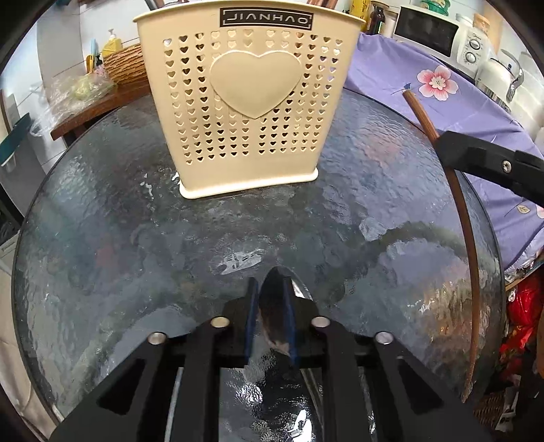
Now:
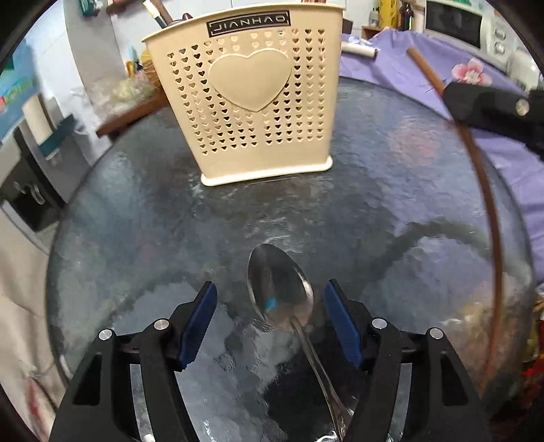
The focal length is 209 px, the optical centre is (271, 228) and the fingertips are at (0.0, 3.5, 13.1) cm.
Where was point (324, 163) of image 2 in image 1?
[311, 173]
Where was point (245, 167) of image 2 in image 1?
[231, 178]
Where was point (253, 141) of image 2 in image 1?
[245, 151]
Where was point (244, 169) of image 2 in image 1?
[229, 180]
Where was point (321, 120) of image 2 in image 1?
[317, 131]
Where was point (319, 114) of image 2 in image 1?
[316, 125]
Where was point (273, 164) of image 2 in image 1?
[262, 174]
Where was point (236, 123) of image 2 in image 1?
[230, 130]
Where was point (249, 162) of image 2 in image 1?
[236, 172]
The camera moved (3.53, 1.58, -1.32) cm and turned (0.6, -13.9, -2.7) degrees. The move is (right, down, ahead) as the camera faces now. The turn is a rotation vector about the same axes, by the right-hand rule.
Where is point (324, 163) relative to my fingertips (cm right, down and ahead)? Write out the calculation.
In image 1: (311, 173)
Lens distortion: small
With the camera's turn undone = (311, 173) rotated by (-0.6, 13.9, 2.7) degrees = (370, 174)
Shift in x = 370 - 324 = 46 px
Pixels from centre = 370 - 271 = 99 px
Depth = (focal length × move right - pixels from centre × move ahead) / shift = (209 × 3.53 - 99 × (-1.32)) / 46 = (737.77 - (-130.68)) / 46 = 868.45 / 46 = 18.9 cm
Right of the camera ≈ 5.0 cm
Down from the camera ≈ -6.3 cm
Offset = (right, down, depth) - fingertips = (5.0, -6.3, 18.9) - (0.0, 3.5, 13.1) = (5.0, -9.8, 5.8) cm
Would the fingertips close on that exact spot? no
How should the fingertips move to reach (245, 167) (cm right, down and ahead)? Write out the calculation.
In image 1: (231, 178)
Lens distortion: small
With the camera's turn undone = (231, 178) rotated by (-0.6, 13.9, 2.7) degrees = (285, 180)
Shift in x = 285 - 245 = 40 px
Pixels from centre = 285 - 271 = 14 px
Depth = (focal length × move right - pixels from centre × move ahead) / shift = (209 × 3.53 - 14 × (-1.32)) / 40 = (737.77 - (-18.48)) / 40 = 756.25 / 40 = 18.9 cm
Right of the camera ≈ -2.4 cm
Down from the camera ≈ -5.8 cm
Offset = (right, down, depth) - fingertips = (-2.4, -5.8, 18.9) - (0.0, 3.5, 13.1) = (-2.4, -9.3, 5.8) cm
Would the fingertips close on that exact spot? no
